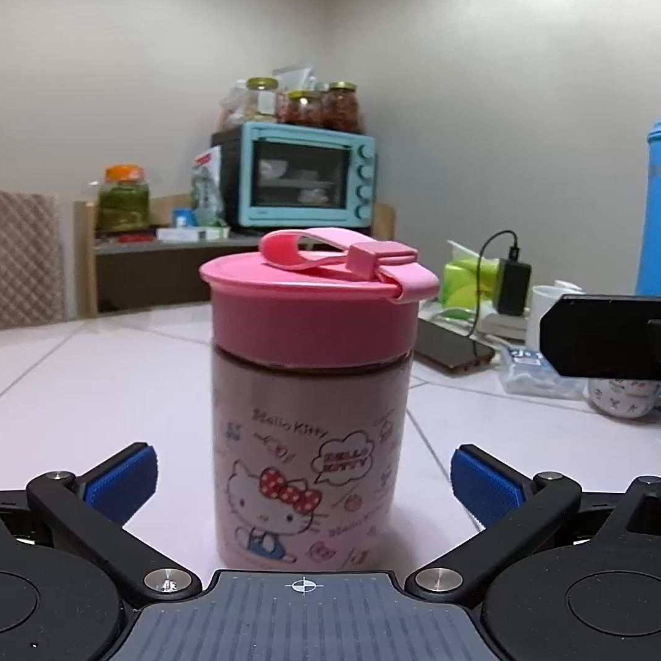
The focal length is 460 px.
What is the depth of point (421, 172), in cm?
126.0
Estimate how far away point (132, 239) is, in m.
1.04
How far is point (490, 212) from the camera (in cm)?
108.9
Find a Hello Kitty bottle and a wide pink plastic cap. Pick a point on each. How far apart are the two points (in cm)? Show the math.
Hello Kitty bottle: at (313, 333), depth ≈ 15.5 cm
Wide pink plastic cap: at (286, 305), depth ≈ 15.3 cm
Gap across the image ≈ 1.3 cm
Depth gap = 15.5 - 15.3 = 0.2 cm
Total distance = √(gap across the image² + depth gap²) = √(1.3² + 0.2²) = 1.3 cm
